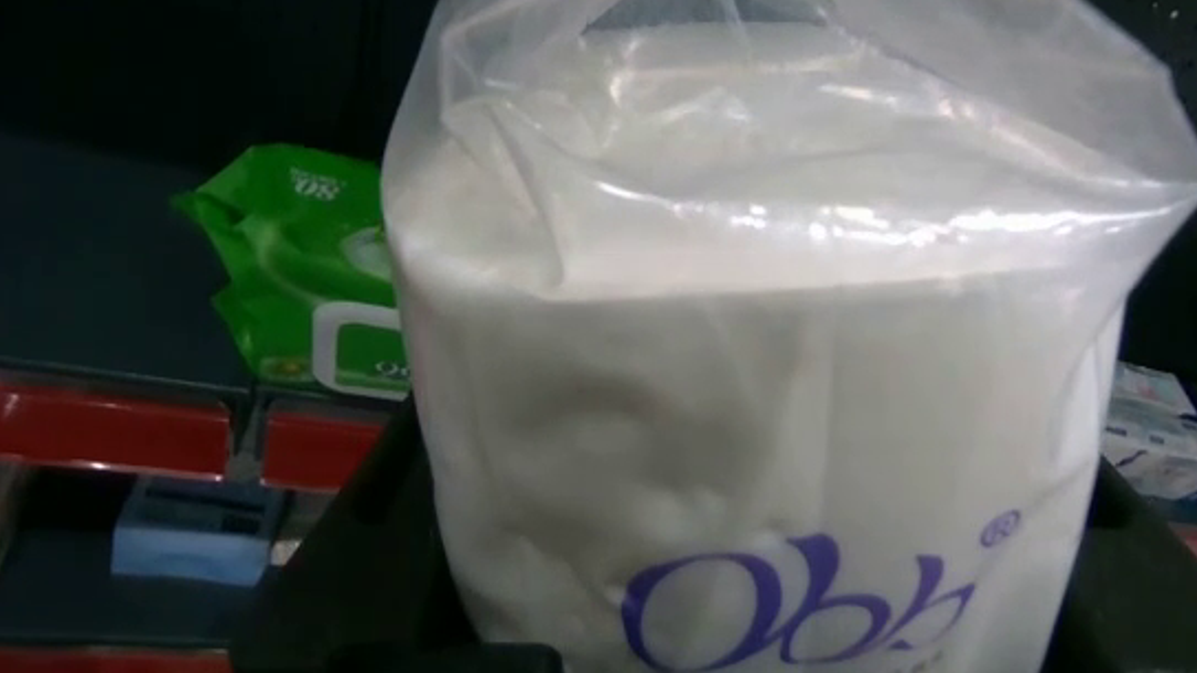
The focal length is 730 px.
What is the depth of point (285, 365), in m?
0.320
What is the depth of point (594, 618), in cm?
7.8
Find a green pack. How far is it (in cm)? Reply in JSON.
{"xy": [305, 268], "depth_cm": 27.4}
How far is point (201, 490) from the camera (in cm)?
65.4
